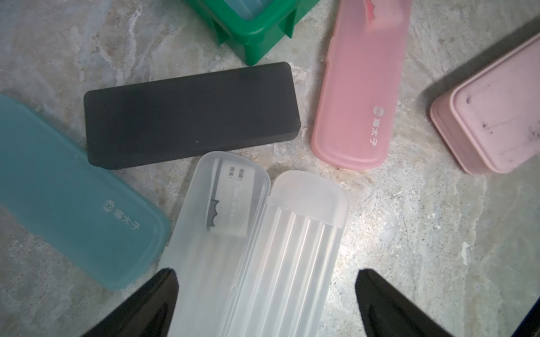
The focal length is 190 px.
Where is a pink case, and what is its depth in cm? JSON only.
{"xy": [351, 137], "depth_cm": 19.5}
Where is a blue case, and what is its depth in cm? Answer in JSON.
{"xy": [64, 197], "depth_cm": 17.5}
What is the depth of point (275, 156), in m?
0.201
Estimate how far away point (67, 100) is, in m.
0.198
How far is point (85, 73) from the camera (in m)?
0.202
